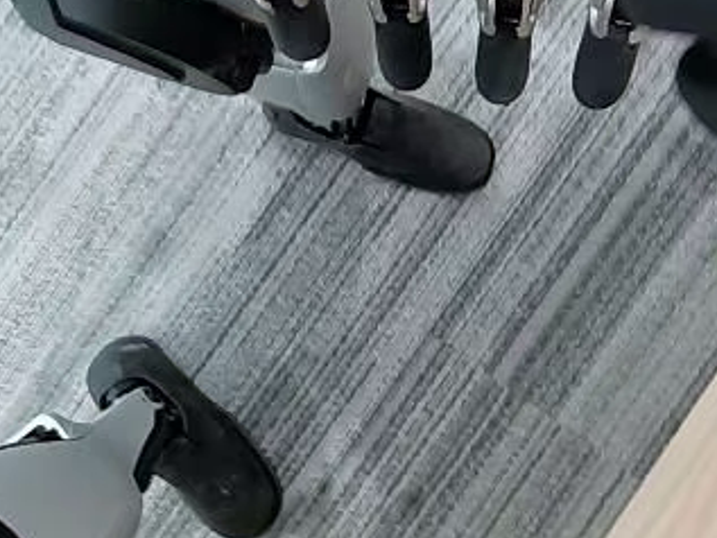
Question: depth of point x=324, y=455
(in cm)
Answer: 54.4

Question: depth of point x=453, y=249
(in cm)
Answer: 52.9

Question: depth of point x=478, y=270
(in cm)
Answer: 52.5

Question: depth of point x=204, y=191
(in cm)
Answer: 56.2

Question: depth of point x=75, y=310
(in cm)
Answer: 57.6

